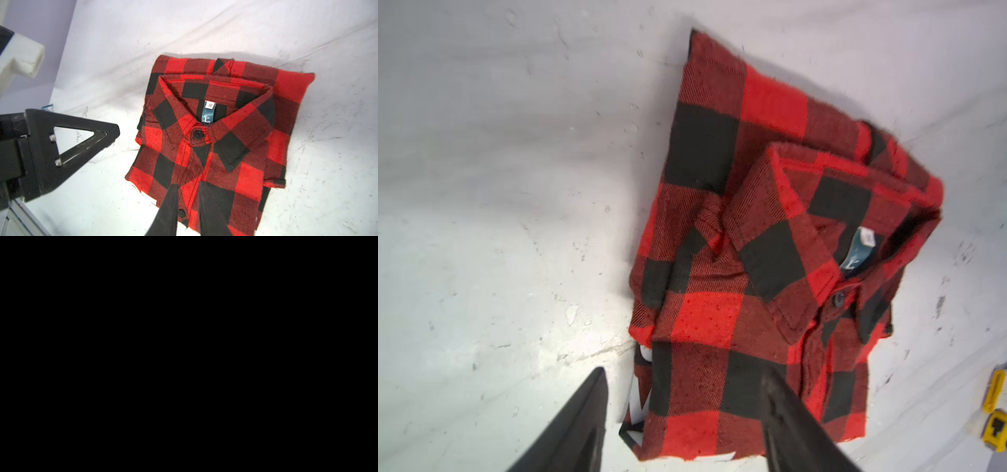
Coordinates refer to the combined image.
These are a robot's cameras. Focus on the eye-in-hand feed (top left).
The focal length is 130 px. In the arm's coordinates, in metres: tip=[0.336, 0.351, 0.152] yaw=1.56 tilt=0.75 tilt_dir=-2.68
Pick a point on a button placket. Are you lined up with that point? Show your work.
Button placket: at (198, 135)
Where the gripper would land if lowered vertically: (211, 167)
Offset right in the image ≈ -0.014 m
Offset up in the image ≈ 0.040 m
Image right, in the arm's axes = (cos(yaw), sin(yaw)) = (cos(1.56), sin(1.56)) = (0.011, 1.000)
Image up, in the arm's axes = (-sin(yaw), cos(yaw)) = (-1.000, 0.011)
Move = offset right × image right + offset up × image up = -0.014 × (0.011, 1.000) + 0.040 × (-1.000, 0.011) = (-0.040, -0.014) m
Goal = tip + move = (0.336, 0.351) + (-0.040, -0.014) = (0.296, 0.337) m
Length of the move = √((-0.040)² + (-0.014)²) = 0.042 m
Lined up (within 0.02 m)? 0.042 ≥ 0.02, so no
